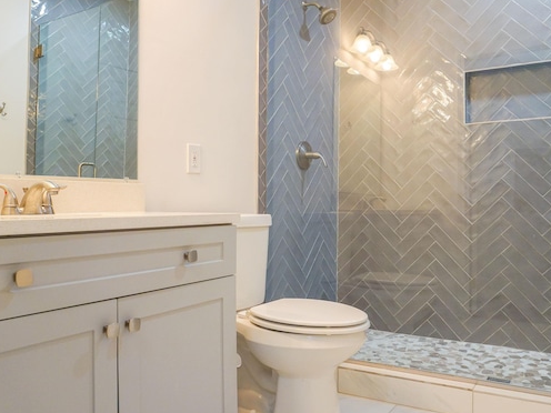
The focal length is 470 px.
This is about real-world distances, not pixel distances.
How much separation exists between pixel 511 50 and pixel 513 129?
445 millimetres

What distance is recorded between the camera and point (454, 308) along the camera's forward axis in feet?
8.61

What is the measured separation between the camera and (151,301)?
123 cm

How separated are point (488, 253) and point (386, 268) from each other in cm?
60

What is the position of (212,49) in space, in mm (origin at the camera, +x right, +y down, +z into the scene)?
(-274, -692, 2076)

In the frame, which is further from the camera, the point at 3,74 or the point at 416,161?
the point at 416,161

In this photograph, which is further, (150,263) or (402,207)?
(402,207)

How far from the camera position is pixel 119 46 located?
176 centimetres

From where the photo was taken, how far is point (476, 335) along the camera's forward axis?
8.38 ft

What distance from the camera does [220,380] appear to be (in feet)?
4.69

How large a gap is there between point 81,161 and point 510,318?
89.1 inches

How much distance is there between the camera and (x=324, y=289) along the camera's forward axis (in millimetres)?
2725

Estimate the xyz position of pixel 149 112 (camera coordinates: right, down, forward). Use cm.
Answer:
(-48, -36, 182)

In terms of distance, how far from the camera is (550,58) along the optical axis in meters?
2.45

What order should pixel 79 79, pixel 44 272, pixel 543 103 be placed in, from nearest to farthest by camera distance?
pixel 44 272, pixel 79 79, pixel 543 103

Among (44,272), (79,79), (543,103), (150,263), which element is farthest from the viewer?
(543,103)

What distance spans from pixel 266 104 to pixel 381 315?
1450 mm

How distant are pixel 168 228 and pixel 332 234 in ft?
5.41

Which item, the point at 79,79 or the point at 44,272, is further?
the point at 79,79

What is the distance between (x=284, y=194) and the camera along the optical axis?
236 centimetres

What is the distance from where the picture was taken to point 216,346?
1417mm

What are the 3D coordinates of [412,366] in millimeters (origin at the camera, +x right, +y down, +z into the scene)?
(631, 738, 2107)

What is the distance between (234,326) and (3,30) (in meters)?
1.13
